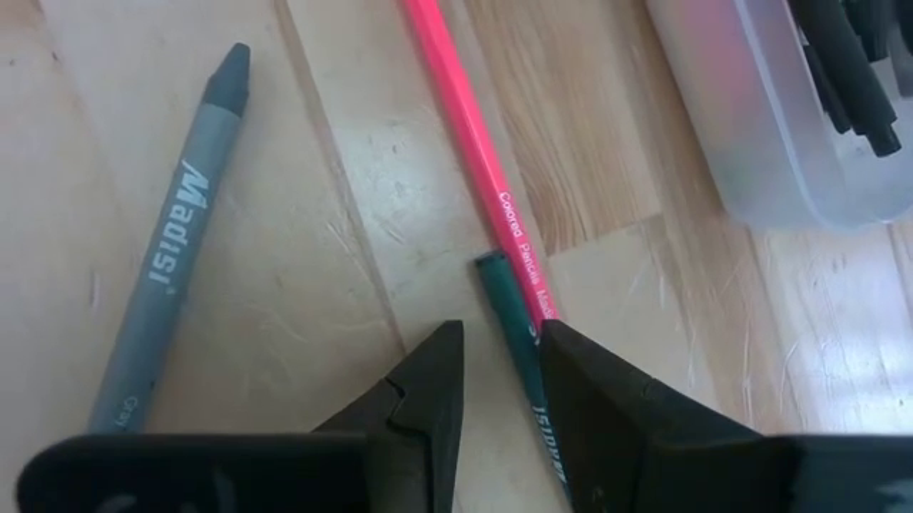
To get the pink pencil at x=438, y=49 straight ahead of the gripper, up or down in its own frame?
The gripper should go up.
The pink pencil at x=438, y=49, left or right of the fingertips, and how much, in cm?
Something like 1.5 cm left.
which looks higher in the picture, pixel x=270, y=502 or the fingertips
In the picture, the fingertips appear higher than pixel x=270, y=502.
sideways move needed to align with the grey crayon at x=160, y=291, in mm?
67 mm left.
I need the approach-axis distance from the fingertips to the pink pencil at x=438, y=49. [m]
Approx. 0.027 m.
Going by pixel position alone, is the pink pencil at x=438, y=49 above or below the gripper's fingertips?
The pink pencil at x=438, y=49 appears above the gripper's fingertips in the shot.
